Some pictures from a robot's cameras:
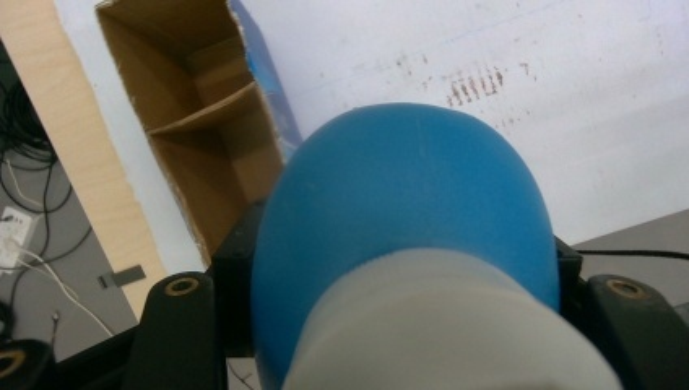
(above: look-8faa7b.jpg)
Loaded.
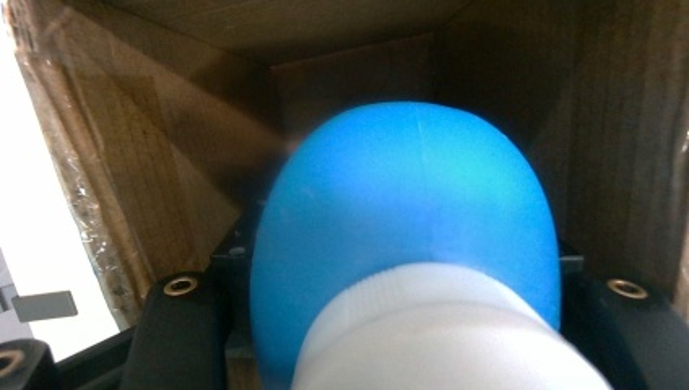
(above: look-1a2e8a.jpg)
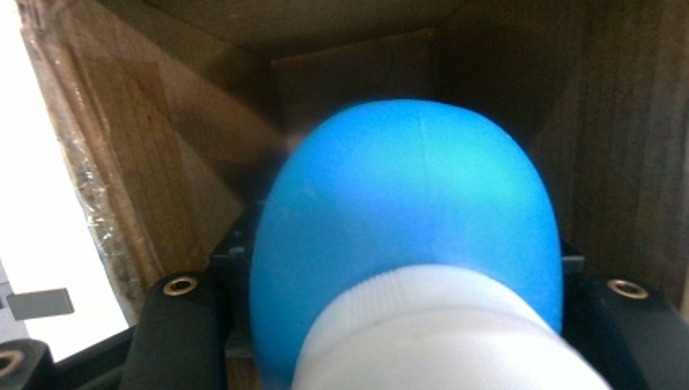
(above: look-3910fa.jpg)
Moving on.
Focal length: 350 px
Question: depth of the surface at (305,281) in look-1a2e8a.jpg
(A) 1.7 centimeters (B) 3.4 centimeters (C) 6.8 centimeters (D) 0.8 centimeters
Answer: C

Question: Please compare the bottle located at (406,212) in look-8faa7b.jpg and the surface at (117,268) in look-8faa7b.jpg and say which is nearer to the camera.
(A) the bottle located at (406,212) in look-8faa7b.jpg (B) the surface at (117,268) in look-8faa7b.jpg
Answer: A

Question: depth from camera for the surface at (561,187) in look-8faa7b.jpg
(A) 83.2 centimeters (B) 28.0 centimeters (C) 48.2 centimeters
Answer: C

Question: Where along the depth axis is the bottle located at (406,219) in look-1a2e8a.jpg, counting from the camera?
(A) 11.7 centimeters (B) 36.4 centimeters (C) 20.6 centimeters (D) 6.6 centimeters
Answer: D

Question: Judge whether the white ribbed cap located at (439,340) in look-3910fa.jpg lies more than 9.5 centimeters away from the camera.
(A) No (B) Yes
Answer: A

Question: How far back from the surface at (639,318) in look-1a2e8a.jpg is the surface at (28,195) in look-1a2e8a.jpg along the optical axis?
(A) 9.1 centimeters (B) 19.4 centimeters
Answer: B

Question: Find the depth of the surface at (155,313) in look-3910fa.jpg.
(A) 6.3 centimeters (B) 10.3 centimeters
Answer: A

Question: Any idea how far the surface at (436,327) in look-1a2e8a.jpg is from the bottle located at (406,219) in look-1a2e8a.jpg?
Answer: 2.3 centimeters.

